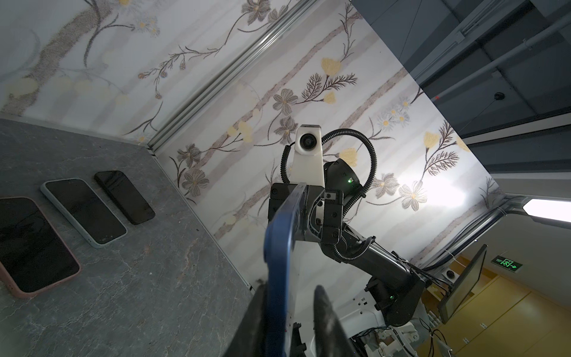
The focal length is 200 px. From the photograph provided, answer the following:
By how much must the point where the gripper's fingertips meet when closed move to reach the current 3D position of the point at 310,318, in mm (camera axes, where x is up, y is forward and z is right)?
(-477, 698, 73)

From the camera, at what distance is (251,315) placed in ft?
0.231

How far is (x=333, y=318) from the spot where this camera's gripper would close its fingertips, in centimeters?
2.9

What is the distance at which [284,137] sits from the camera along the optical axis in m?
0.798

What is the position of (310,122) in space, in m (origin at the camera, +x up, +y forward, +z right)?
(0.199, 0.793, 0.074)

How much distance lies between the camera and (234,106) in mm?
810

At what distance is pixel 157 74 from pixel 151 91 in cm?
6.1

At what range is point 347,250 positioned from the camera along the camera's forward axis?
1.171ft

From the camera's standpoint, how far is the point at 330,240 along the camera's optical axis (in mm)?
251

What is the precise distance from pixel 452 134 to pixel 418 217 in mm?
325

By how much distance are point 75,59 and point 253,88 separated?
497mm

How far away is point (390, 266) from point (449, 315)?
1.642 feet

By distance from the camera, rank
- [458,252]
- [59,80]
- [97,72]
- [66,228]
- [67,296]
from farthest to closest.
[458,252] > [97,72] > [59,80] > [66,228] > [67,296]

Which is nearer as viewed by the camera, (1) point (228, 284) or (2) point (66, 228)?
(2) point (66, 228)

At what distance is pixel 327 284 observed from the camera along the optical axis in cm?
79.0

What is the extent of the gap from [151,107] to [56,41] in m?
0.290

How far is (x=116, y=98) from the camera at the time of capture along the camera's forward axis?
1.886ft

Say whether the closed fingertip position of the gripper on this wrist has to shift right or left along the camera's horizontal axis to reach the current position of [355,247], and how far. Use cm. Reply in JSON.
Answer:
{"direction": "right", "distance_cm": 11.5}

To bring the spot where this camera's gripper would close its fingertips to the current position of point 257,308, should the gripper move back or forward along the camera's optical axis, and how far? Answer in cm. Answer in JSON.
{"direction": "back", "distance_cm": 2.0}

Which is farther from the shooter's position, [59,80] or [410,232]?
[410,232]

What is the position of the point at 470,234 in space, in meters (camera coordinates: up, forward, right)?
(-0.201, 0.728, 0.651)

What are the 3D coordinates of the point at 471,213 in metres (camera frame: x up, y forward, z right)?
(-0.133, 0.761, 0.684)

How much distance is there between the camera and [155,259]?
468mm

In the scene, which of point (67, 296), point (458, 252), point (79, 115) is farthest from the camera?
point (458, 252)

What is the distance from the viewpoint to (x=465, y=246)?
0.724m

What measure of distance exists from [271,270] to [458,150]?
3.135ft

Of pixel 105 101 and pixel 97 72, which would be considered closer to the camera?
pixel 97 72
